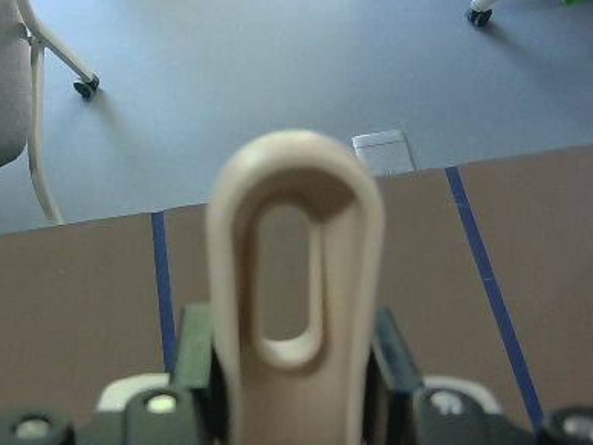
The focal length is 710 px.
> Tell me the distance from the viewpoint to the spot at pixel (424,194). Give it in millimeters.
About 558 mm.
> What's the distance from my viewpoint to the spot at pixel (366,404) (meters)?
About 0.143 m.
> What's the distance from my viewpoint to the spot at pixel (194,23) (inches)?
About 68.2 in.
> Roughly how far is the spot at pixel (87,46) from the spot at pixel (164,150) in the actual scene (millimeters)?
About 401 mm.
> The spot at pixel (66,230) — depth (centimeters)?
About 54.4 cm.
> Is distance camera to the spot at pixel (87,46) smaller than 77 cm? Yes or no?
No.
